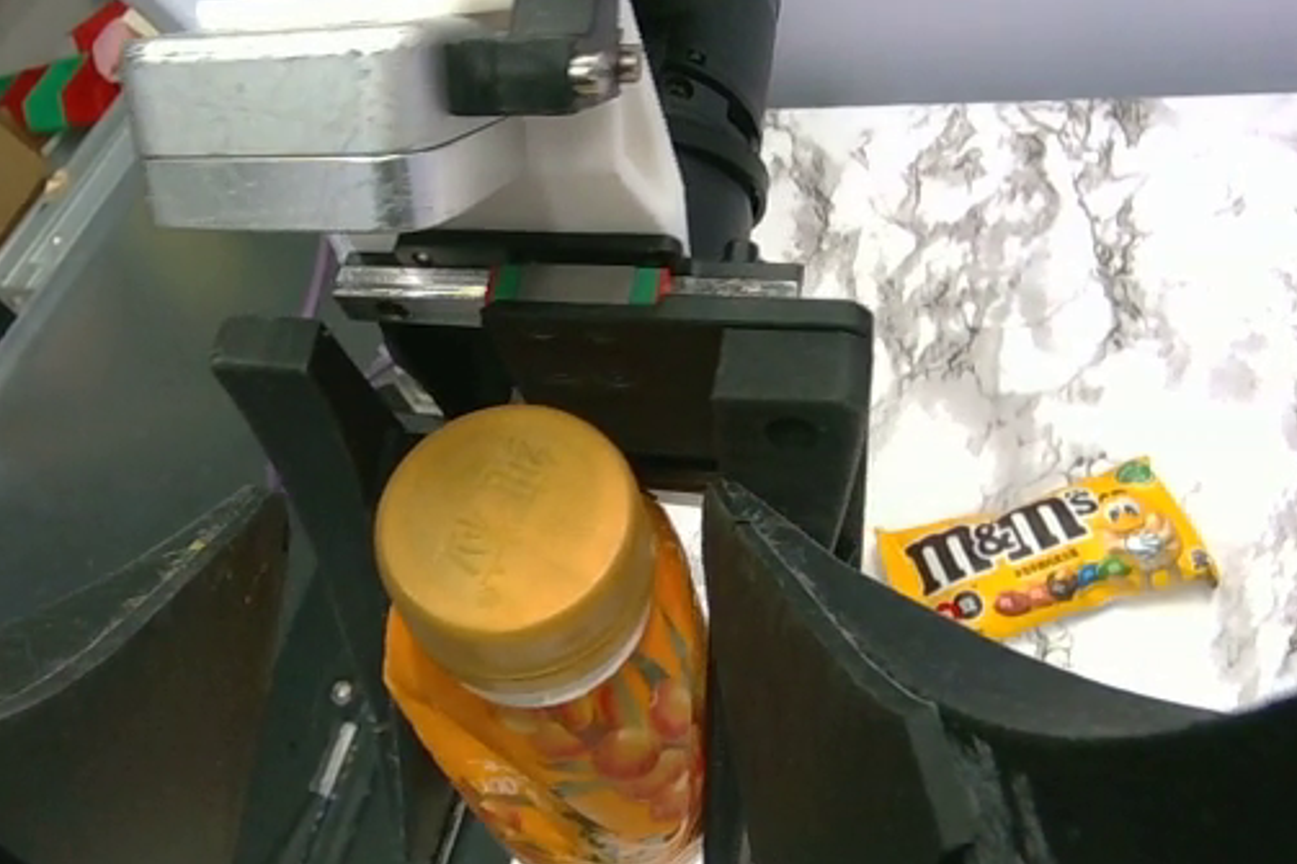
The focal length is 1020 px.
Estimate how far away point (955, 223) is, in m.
0.573
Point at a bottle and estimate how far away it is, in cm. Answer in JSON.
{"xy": [545, 620], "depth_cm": 13.2}
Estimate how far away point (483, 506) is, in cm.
14.4
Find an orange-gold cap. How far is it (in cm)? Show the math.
Pixel: (511, 522)
Endpoints: (454, 420), (580, 674)
Span in pixels = √((580 - 454)² + (674 - 420)²) = 284 px
Physical span ≈ 4.1 cm
Distance from the camera = focal length · physical span / span in pixels = 1020 · 4.1 / 284 = 14.7 cm
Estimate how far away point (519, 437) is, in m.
0.149
